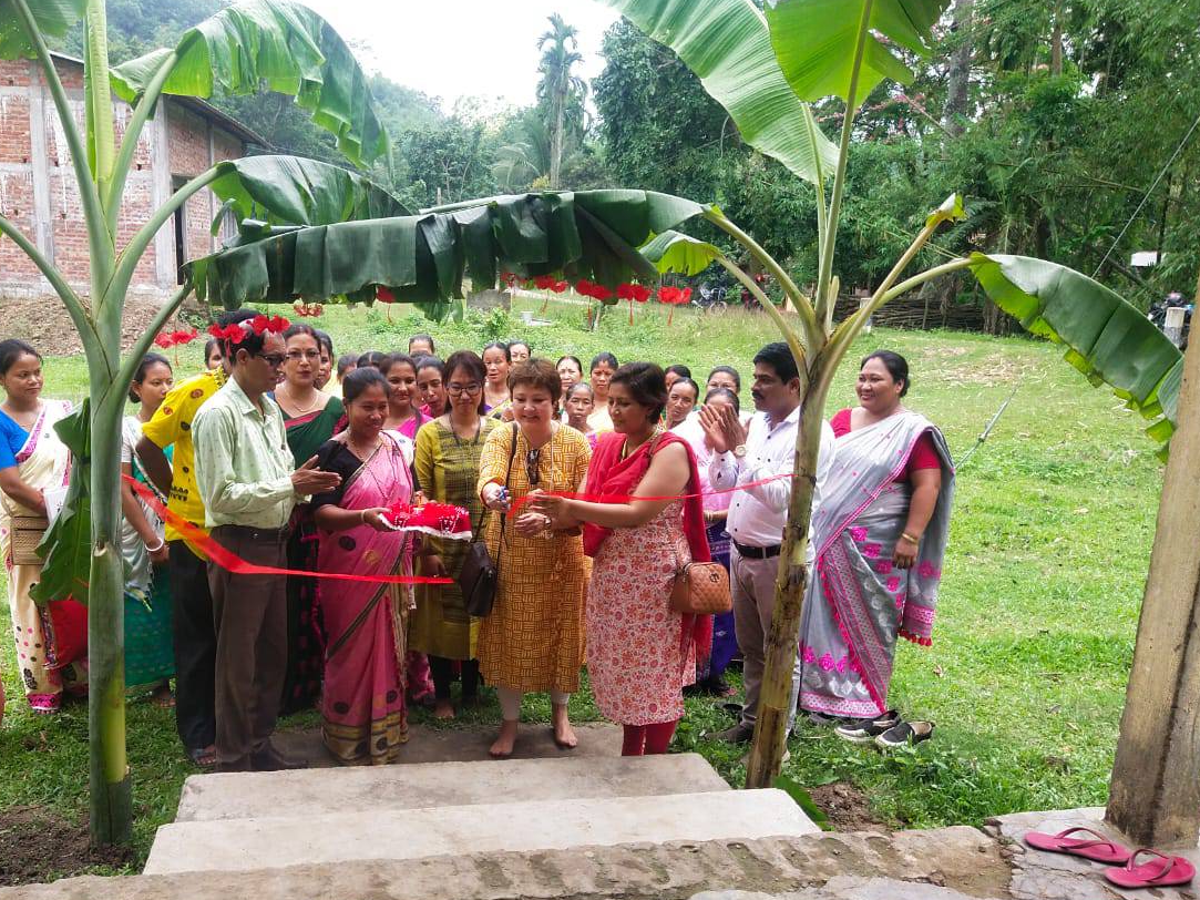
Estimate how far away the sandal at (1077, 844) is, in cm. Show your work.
Edge pixels: (1026, 833), (1131, 855)
Physical size ≈ 32.3 cm
Size in the image = √((1131 − 1026)² + (855 − 833)²) = 107 px
Focal length ≈ 970 px
Distance from the camera = focal length × physical size ÷ size in the image = 970 × 32.3 ÷ 107 = 292.8 cm
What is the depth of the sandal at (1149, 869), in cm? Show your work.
Edge pixels: (1104, 871), (1195, 871)
Physical size ≈ 26.3 cm
Size in the image = 1195 − 1104 = 91 px
Distance from the camera = focal length × physical size ÷ size in the image = 970 × 26.3 ÷ 91 = 280.3 cm
